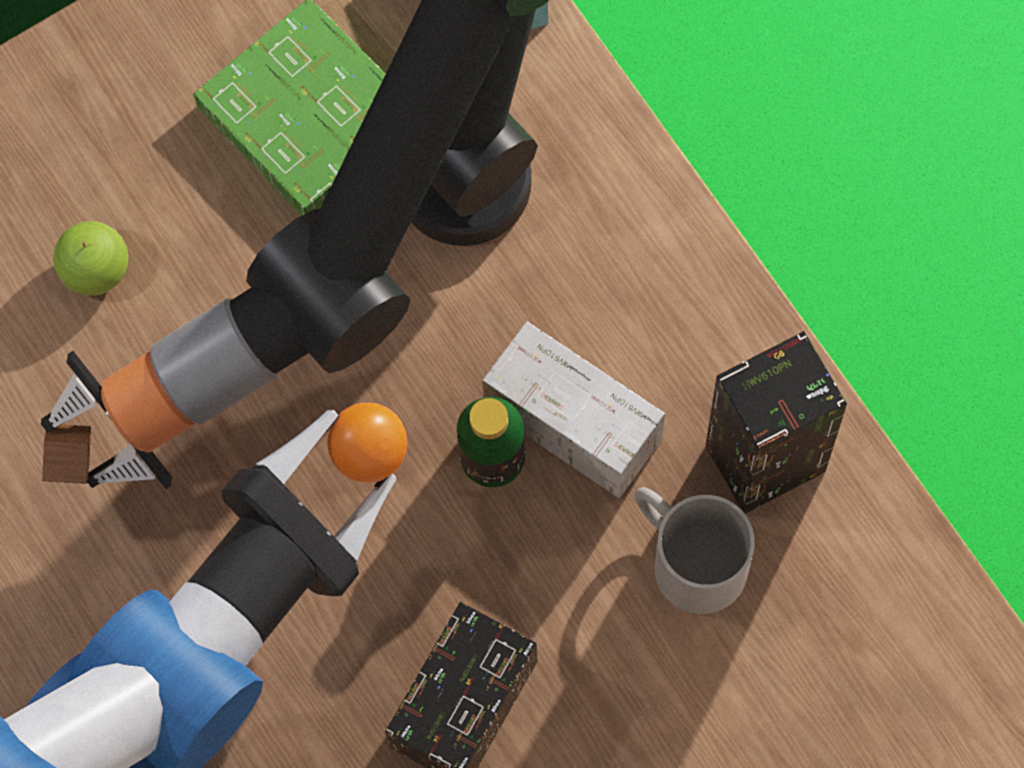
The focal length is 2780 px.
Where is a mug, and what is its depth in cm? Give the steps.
Position in the image: (699, 550)
Endpoints: (689, 498), (719, 610)
Size in pixels = sqrt((719 - 689)**2 + (610 - 498)**2) = 116 px
Physical size ~ 9.6 cm
Depth = focal length * physical size / size in pixels = 2780 * 9.6 / 116 = 230.1 cm
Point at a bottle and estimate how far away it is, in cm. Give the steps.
Position in the image: (491, 441)
Endpoints: (458, 445), (523, 438)
Size in pixels = sqrt((523 - 458)**2 + (445 - 438)**2) = 65 px
Physical size ~ 5.3 cm
Depth = focal length * physical size / size in pixels = 2780 * 5.3 / 65 = 226.7 cm
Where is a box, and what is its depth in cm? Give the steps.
Position in the image: (462, 692)
Endpoints: (420, 671), (504, 718)
Size in pixels = sqrt((504 - 420)**2 + (718 - 671)**2) = 96 px
Physical size ~ 7.8 cm
Depth = focal length * physical size / size in pixels = 2780 * 7.8 / 96 = 225.9 cm
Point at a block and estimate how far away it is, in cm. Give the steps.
Position in the image: (67, 454)
Endpoints: (64, 482), (68, 425)
Size in pixels = sqrt((68 - 64)**2 + (482 - 425)**2) = 57 px
Physical size ~ 4.6 cm
Depth = focal length * physical size / size in pixels = 2780 * 4.6 / 57 = 224.4 cm
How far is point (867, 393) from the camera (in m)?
3.173
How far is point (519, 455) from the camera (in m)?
2.259
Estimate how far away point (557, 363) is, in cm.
225.5
